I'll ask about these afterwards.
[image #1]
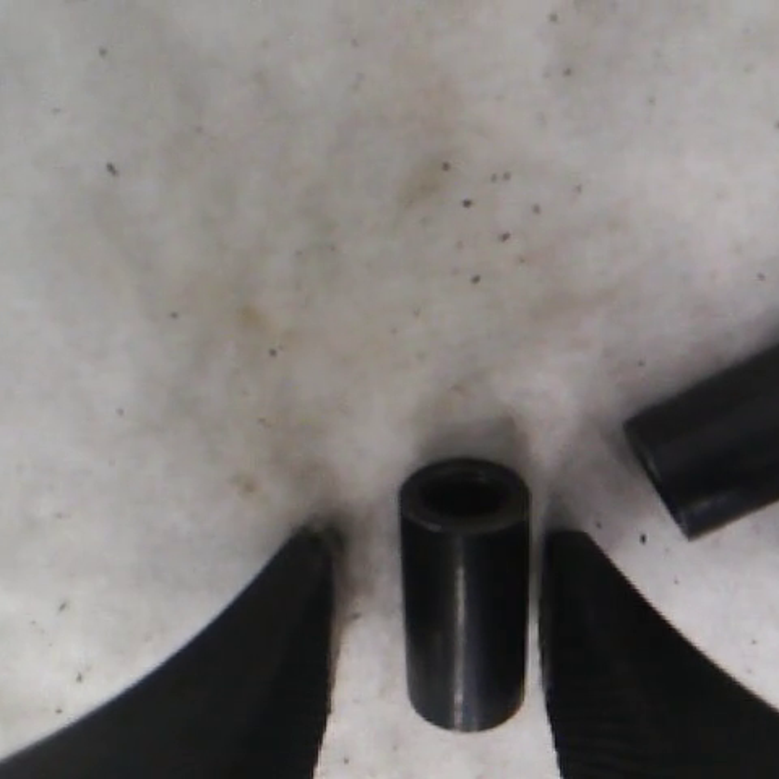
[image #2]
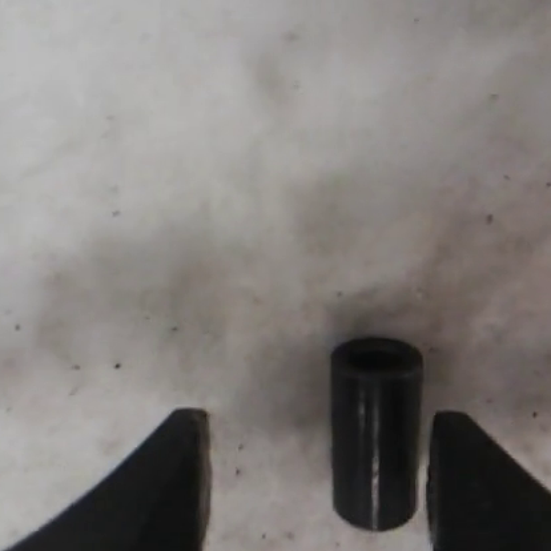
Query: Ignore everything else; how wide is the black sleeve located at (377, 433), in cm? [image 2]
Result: 1.6
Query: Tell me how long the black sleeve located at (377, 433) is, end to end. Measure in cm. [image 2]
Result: 3.7
